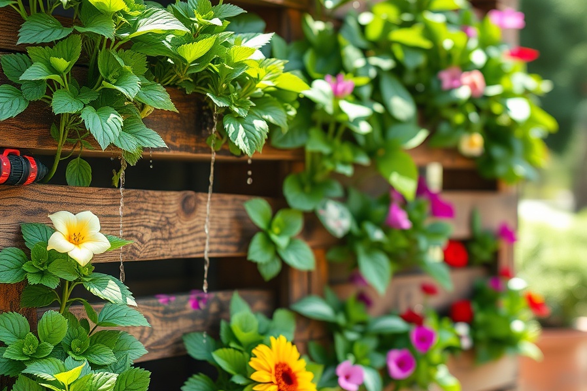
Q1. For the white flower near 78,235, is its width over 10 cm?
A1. no

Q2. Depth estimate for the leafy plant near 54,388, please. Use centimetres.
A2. approximately 114.7 cm

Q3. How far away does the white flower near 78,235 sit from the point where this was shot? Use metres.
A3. approximately 1.189 m

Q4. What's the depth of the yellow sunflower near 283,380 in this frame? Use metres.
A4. approximately 1.345 m

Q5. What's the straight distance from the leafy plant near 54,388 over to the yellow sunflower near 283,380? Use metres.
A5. approximately 0.307 m

